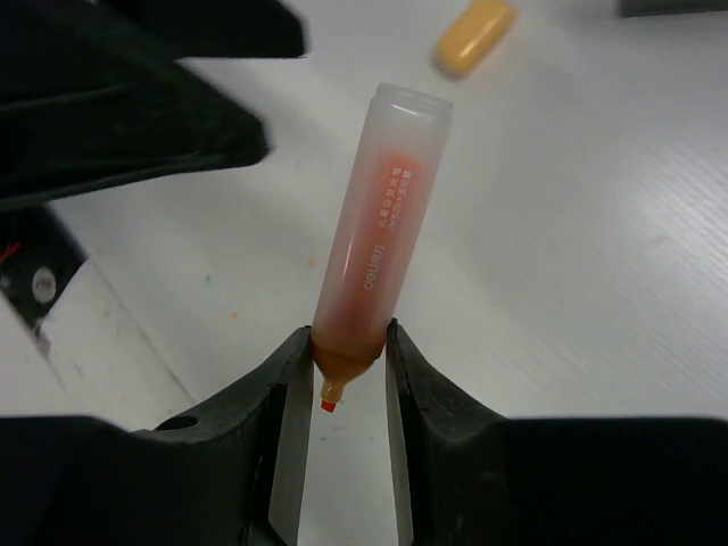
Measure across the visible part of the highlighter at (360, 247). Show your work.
Physical size ~ 2.3 cm
Endpoints: (333, 239), (409, 262)
Apparent size = sqrt((409 - 333)**2 + (262 - 239)**2) = 79 px
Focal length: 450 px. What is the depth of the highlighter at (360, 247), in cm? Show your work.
Depth = focal length * physical size / apparent size = 450 * 2.3 / 79 = 13.1 cm
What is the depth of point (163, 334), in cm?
34.4
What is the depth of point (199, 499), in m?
0.053
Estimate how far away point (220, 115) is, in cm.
11.0
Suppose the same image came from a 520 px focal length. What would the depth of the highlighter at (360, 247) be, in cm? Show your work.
Depth = focal length * physical size / apparent size = 520 * 2.3 / 79 = 15.1 cm
